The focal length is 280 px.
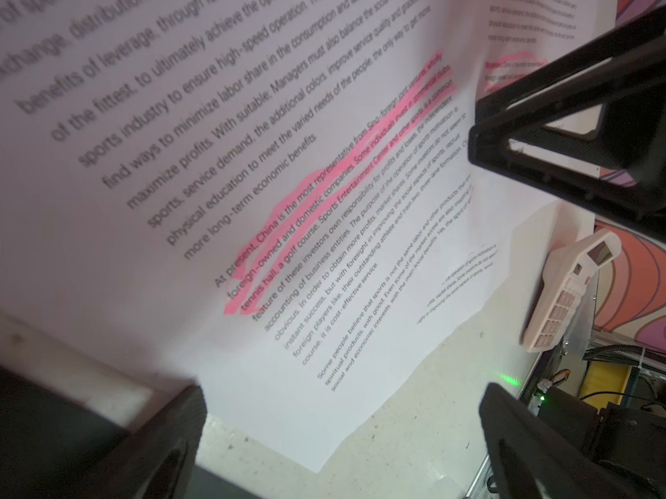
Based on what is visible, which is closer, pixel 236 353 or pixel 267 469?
pixel 236 353

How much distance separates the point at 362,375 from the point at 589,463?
0.099 m

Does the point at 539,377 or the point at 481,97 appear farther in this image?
the point at 539,377

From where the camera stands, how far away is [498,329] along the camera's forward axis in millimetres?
260

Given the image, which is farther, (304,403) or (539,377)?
(539,377)

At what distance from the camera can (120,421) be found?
85 mm

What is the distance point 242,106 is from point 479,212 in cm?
16.4

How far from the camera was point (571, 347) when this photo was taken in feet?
1.593

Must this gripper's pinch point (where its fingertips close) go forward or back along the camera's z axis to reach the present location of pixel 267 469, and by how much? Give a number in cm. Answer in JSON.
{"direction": "forward", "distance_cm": 3.0}

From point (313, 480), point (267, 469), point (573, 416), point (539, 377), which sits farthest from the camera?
point (539, 377)

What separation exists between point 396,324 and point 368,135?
9.7cm

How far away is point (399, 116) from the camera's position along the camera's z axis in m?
0.126

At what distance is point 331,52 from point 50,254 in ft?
0.330

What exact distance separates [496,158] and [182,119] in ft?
0.399

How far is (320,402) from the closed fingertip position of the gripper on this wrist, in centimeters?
4.5

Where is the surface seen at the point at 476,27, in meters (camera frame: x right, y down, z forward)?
(0.076, -0.110, 0.145)

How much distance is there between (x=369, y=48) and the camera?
0.356 feet

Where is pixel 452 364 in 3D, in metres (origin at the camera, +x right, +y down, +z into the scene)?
(0.093, 0.083, 0.216)

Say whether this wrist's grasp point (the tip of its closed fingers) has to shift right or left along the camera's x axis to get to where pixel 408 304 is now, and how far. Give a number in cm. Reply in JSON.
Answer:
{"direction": "right", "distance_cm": 4.4}

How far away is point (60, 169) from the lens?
6.6 cm

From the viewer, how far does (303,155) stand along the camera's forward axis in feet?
0.334

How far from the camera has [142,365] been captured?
3.35 inches

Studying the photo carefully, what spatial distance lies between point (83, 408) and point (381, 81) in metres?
0.144

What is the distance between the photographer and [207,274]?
0.298ft

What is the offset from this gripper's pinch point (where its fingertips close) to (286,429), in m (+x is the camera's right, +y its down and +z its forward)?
(-0.021, 0.025, 0.031)

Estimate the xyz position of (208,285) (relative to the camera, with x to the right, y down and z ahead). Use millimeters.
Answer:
(-40, 11, 92)

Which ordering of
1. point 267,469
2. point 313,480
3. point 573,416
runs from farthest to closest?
point 573,416 → point 313,480 → point 267,469
